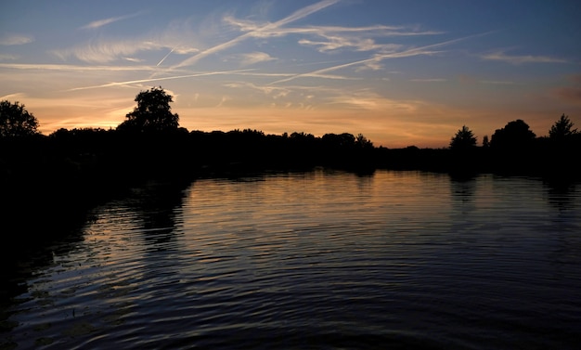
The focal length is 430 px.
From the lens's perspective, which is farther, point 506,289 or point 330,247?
point 330,247

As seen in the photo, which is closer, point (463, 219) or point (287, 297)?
point (287, 297)

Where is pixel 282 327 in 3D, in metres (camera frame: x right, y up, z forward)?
(-0.20, -3.94, 11.12)

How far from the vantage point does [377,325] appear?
1111 centimetres

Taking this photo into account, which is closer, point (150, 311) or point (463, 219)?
point (150, 311)

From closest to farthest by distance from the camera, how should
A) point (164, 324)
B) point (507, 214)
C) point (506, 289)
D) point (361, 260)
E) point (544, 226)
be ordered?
point (164, 324)
point (506, 289)
point (361, 260)
point (544, 226)
point (507, 214)

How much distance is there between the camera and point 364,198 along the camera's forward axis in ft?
152

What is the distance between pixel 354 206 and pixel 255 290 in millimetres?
25511

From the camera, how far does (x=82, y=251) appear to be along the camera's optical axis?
22.4 metres

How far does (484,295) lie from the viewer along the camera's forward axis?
13.3m

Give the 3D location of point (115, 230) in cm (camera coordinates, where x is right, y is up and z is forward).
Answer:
(-1182, -376, 2902)

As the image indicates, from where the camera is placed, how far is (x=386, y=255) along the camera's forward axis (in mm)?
19141

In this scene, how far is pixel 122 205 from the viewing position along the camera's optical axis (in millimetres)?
45094

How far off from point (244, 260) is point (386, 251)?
6.62 meters

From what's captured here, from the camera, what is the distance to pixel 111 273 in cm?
1744

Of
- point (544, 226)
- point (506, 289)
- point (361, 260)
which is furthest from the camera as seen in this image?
point (544, 226)

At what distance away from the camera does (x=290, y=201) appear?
43.8 meters

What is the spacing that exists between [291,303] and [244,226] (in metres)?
16.4

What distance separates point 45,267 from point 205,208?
21104 mm

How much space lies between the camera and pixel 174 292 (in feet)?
47.2

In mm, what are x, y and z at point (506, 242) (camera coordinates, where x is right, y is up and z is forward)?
(10894, -3420, 21688)

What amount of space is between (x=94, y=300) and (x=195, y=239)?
10.7m

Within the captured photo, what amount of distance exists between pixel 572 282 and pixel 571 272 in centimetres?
155
